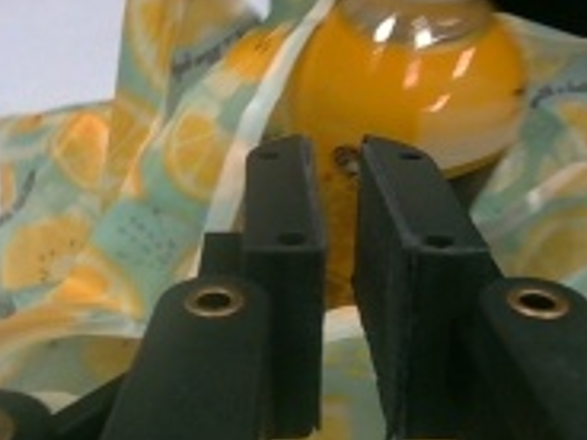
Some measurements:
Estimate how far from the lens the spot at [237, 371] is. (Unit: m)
0.064 metres
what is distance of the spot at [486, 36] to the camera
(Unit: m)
0.153 metres
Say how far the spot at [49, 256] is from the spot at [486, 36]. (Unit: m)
0.179 metres
